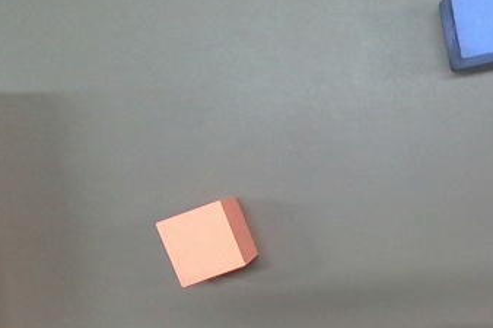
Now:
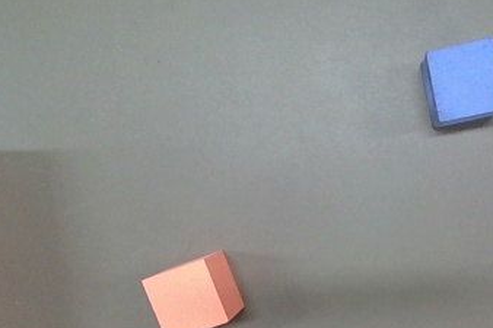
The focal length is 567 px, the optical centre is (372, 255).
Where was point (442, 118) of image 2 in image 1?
[465, 55]
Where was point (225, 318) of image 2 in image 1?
[241, 262]
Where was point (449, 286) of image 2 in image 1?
[467, 233]
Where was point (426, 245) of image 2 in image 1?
[444, 191]
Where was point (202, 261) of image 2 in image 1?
[215, 206]
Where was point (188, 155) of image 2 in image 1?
[200, 97]
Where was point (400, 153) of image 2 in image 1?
[418, 96]
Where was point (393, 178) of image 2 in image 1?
[410, 122]
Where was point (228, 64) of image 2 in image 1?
[241, 2]
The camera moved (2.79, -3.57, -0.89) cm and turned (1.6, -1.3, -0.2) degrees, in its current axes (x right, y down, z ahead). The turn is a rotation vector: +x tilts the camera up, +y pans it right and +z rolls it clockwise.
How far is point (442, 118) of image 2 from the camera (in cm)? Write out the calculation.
In image 1: (465, 55)
Lens distortion: small
Without the rotation = (465, 55) rotated by (-1.6, 1.3, 0.2) degrees = (478, 72)
Parallax in y = 72 - 118 = -46 px
Pixels from centre = 72 - 255 = -183 px
Depth = (focal length * move down - pixels from centre * move ahead) / parallax = (567 * (-3.57) - (-183) * (-0.89)) / (-46) = (-2024.19 - 162.87) / (-46) = -2187.06 / (-46) = 47.5 cm
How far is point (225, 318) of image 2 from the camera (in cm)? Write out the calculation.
In image 1: (241, 262)
Lens distortion: small
Without the rotation = (241, 262) rotated by (-1.6, 1.3, 0.2) degrees = (254, 277)
Parallax in y = 277 - 318 = -41 px
Pixels from centre = 277 - 255 = 22 px
Depth = (focal length * move down - pixels from centre * move ahead) / parallax = (567 * (-3.57) - 22 * (-0.89)) / (-41) = (-2024.19 - (-19.58)) / (-41) = -2004.61 / (-41) = 48.9 cm
